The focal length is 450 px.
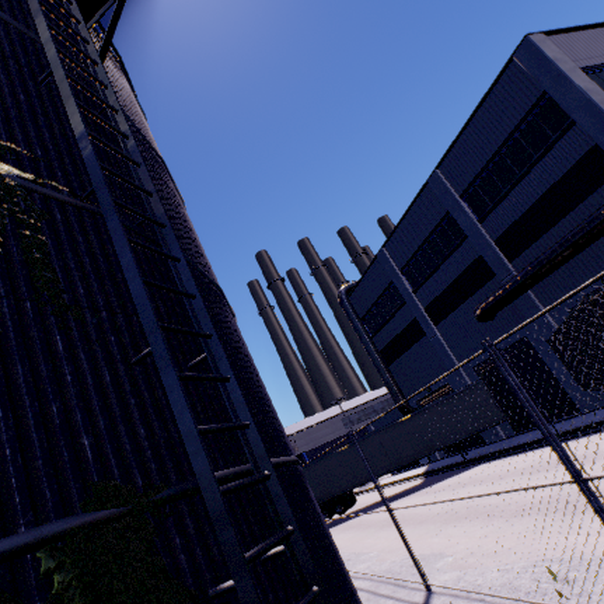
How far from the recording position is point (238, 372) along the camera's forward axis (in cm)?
606

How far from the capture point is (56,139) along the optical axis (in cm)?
491

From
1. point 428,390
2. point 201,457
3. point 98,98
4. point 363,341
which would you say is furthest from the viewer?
point 363,341

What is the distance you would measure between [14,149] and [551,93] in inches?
885

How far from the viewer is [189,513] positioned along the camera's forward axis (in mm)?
3542

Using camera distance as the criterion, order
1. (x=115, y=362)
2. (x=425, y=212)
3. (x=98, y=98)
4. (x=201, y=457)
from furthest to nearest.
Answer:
(x=425, y=212), (x=98, y=98), (x=115, y=362), (x=201, y=457)

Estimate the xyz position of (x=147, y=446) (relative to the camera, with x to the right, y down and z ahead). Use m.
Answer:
(-1.28, 1.19, 3.56)

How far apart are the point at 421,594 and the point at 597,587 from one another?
137 inches

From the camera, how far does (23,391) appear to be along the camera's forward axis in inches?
114

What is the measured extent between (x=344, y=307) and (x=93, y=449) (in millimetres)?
37023

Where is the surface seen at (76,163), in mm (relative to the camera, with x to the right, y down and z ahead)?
(-2632, -1610, 4972)

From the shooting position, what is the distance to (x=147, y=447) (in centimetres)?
355

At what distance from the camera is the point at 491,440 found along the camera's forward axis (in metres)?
30.6

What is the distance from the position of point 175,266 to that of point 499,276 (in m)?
24.0

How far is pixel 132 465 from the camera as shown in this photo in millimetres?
3322

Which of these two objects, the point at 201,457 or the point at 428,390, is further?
the point at 428,390

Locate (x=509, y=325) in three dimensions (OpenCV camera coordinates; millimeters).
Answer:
(11428, 1368, 26537)

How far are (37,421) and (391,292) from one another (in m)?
33.7

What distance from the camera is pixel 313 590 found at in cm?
382

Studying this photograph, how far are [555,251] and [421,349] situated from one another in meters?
14.4

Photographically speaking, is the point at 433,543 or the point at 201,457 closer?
the point at 201,457

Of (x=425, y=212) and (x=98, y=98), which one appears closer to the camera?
(x=98, y=98)

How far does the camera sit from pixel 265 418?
20.3ft
